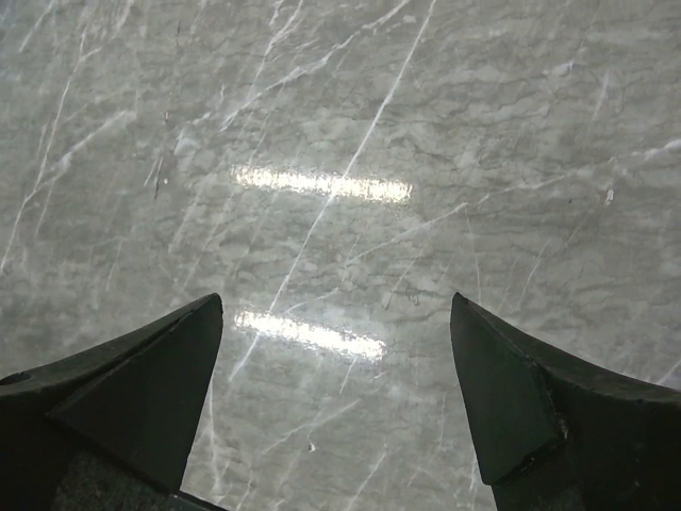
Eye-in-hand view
Estimate how far from the lens the spot at pixel [255, 72] is.
[1] 12.8 in
[2] 5.9 in
Answer: [1]
Estimate how far from the lens the spot at pixel [420, 162] is.
[1] 11.2 in
[2] 7.7 in
Answer: [1]
Estimate how far from the lens the spot at pixel [396, 313] is.
[1] 11.4 in
[2] 16.6 in
Answer: [1]
Estimate how far from the lens the spot at pixel [620, 53] is.
[1] 6.3 in
[2] 9.7 in
Answer: [2]
